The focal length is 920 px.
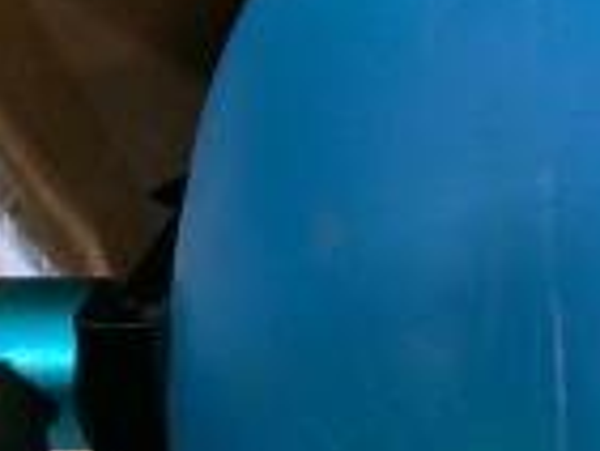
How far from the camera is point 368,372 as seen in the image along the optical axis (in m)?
0.066

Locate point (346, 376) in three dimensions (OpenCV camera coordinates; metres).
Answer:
(0.004, 0.011, 0.066)

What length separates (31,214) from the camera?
0.307 ft

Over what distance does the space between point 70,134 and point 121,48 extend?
2.8 cm

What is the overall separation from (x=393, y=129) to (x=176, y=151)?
0.083 metres

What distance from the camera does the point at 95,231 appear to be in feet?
0.347

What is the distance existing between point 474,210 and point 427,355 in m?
0.011

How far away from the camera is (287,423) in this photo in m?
0.068

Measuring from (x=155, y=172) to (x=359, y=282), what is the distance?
0.070 metres

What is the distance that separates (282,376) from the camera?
68 millimetres

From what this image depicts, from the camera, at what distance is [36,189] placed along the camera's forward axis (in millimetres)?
97

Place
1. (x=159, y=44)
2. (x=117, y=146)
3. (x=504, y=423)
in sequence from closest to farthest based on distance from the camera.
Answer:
(x=504, y=423) < (x=117, y=146) < (x=159, y=44)

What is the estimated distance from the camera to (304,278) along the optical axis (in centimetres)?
6.9

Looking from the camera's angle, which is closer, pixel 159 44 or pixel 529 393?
pixel 529 393

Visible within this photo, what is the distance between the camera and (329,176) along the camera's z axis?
70 millimetres

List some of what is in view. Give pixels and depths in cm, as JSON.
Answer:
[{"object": "blue bottle", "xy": [551, 278], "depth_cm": 6.4}]

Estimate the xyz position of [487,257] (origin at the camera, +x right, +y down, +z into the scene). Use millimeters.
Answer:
(14, 2, 65)
